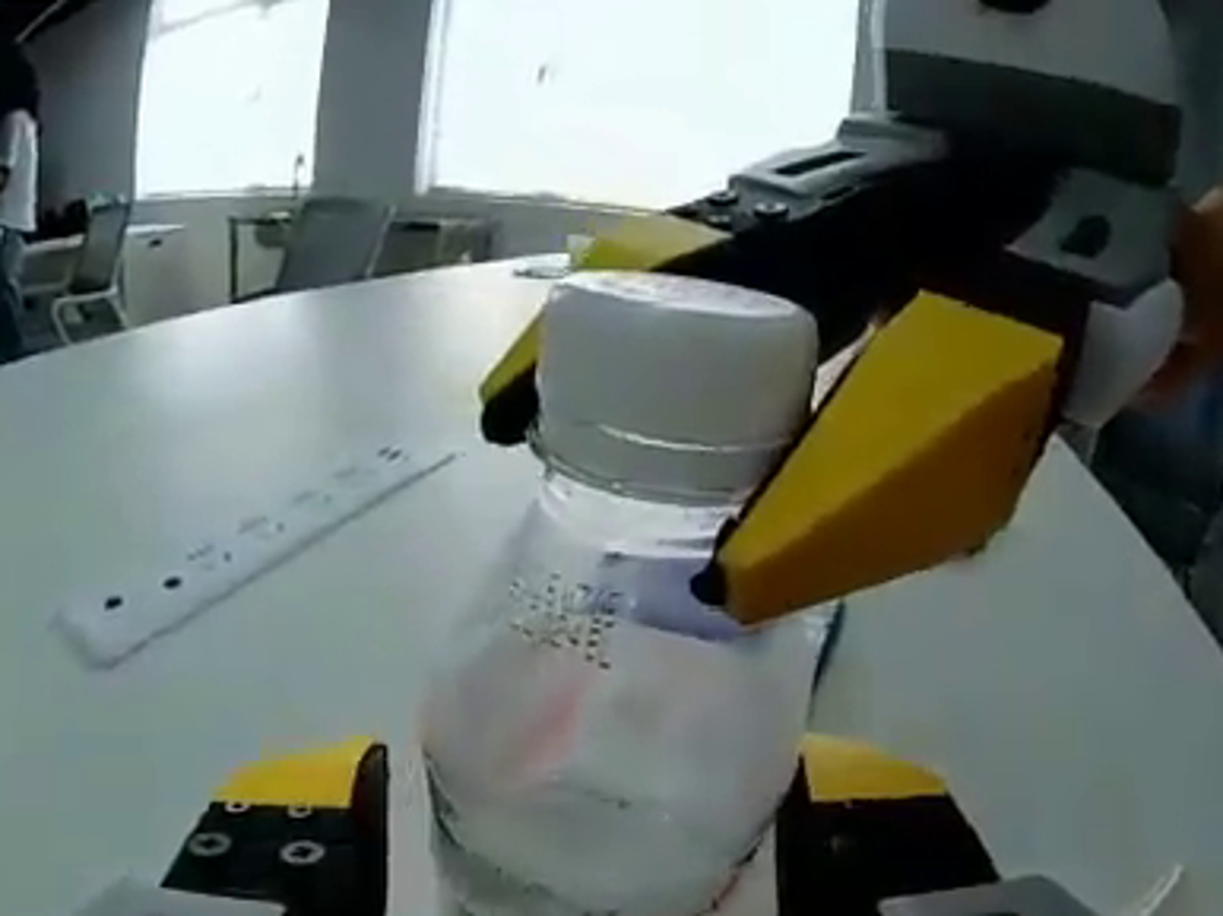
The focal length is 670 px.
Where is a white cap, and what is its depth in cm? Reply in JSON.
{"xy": [679, 362], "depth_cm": 6.7}
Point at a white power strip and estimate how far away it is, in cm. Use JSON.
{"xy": [232, 549], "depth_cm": 32.1}
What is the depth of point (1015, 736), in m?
0.235
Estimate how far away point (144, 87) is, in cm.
318.3
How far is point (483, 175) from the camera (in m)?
2.666
